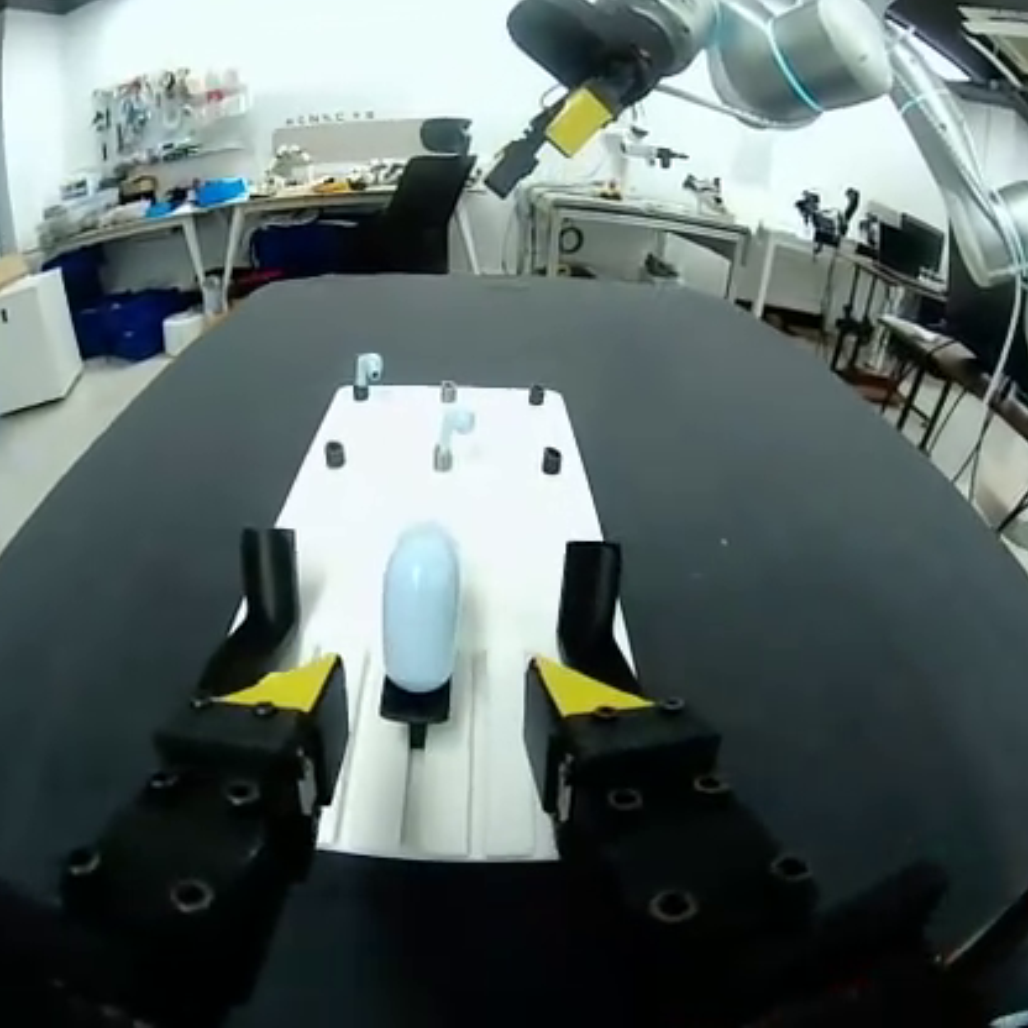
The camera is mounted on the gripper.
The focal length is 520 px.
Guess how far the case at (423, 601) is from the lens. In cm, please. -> Its depth is about 14.3 cm.
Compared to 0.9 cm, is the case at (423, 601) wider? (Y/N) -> Y.
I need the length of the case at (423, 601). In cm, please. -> It measures roughly 5.1 cm.
